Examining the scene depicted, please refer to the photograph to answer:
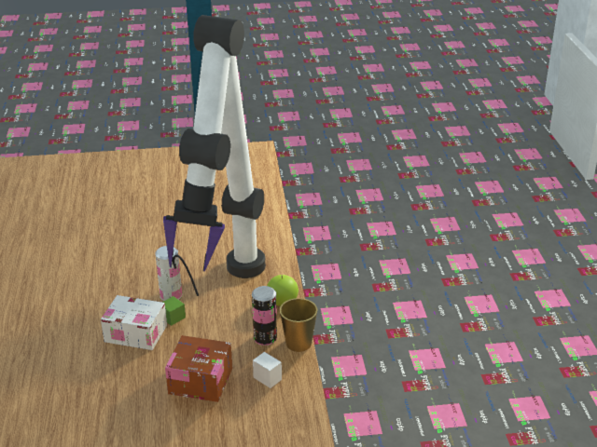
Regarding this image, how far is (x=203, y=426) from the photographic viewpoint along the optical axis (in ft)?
6.050

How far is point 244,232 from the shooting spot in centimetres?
220.5

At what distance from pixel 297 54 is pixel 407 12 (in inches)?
40.71

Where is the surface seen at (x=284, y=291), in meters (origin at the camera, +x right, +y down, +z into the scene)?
(-0.034, 0.159, 2.124)

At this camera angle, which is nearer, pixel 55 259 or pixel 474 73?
pixel 55 259

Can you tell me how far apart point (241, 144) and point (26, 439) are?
2.516 ft

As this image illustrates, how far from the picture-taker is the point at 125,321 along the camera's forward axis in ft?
6.621

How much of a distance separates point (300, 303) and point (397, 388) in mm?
1256

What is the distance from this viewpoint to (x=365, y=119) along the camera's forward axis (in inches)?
192.98

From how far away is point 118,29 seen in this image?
6017 millimetres

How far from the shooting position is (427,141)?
4695mm

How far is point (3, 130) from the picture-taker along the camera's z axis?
15.818 feet

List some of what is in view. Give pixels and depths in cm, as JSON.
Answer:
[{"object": "block", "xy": [267, 370], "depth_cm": 191.3}, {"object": "can", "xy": [264, 315], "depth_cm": 199.6}]

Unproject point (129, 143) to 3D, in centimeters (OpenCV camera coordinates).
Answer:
(-86.8, -40.9, 469.1)

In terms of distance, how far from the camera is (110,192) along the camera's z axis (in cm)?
260.7

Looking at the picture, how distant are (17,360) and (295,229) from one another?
2.113 m

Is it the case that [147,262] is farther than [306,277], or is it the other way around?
[306,277]

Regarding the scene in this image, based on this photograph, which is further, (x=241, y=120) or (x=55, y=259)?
(x=55, y=259)
